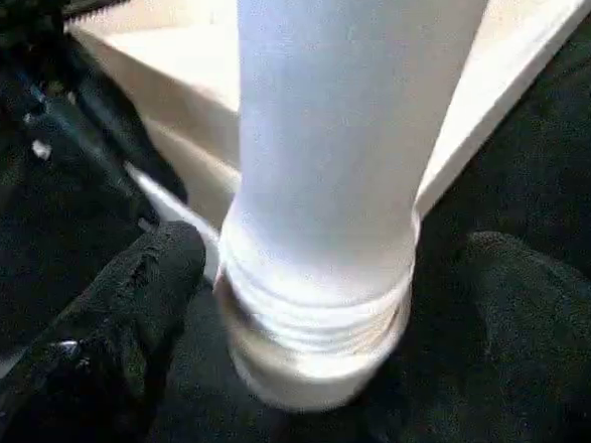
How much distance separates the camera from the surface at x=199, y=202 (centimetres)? ~18.0 centimetres.
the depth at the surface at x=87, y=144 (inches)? ~5.1 inches.
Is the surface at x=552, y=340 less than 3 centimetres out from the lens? No.
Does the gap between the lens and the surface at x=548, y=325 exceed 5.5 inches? No.
